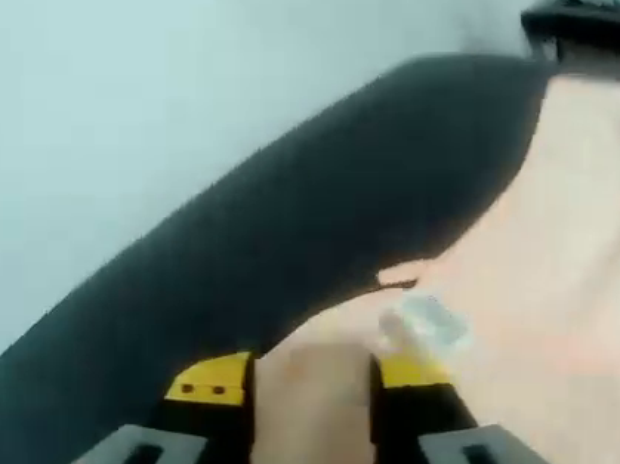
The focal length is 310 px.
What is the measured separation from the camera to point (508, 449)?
48 millimetres

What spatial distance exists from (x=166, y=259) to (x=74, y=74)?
0.262m

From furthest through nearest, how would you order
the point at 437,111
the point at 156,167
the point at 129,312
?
the point at 156,167 > the point at 437,111 > the point at 129,312

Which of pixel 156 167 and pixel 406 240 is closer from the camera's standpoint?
pixel 406 240

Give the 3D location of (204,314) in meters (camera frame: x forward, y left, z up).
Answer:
(0.221, 0.079, -0.062)

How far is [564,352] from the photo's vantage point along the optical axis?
0.321 ft

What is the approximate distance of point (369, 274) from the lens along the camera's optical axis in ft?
0.629

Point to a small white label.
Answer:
(428, 324)

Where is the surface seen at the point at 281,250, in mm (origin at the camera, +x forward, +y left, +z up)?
(244, 22, -14)

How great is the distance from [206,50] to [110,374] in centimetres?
39.0

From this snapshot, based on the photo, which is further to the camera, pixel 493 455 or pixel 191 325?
pixel 191 325

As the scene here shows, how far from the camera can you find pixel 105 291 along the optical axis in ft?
1.021

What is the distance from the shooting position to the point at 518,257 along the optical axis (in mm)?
146

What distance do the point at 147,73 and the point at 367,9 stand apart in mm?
382

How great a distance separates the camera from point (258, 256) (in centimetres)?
25.0

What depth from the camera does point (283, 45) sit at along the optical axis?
0.402 m

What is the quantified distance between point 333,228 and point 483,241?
0.369 ft

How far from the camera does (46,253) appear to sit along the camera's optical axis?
12.73 inches
